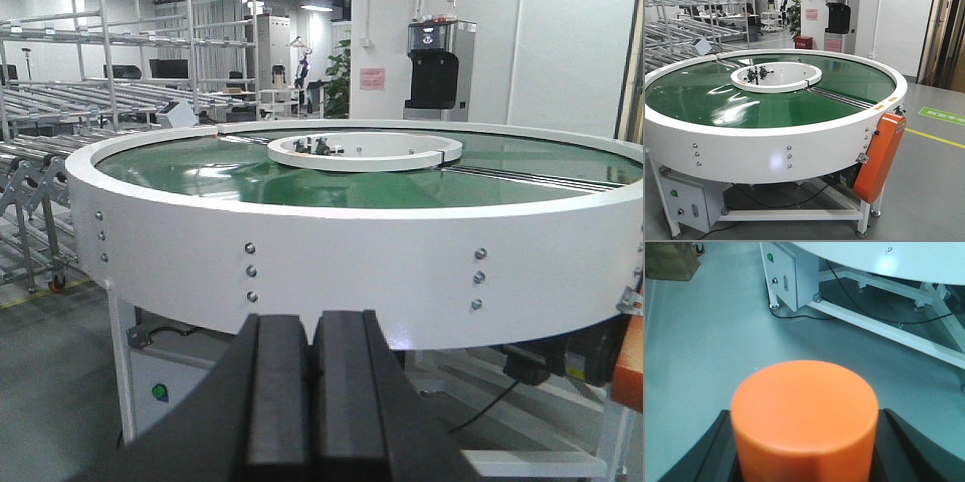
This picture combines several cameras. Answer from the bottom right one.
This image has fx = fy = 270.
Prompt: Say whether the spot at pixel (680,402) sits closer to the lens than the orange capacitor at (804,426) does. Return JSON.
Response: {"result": false}

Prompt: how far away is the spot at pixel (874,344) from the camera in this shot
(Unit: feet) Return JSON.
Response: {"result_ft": 4.7}

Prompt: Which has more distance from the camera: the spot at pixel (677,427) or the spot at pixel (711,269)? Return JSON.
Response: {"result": "spot at pixel (711,269)"}

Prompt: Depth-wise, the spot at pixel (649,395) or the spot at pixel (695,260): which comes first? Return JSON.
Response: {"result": "spot at pixel (649,395)"}

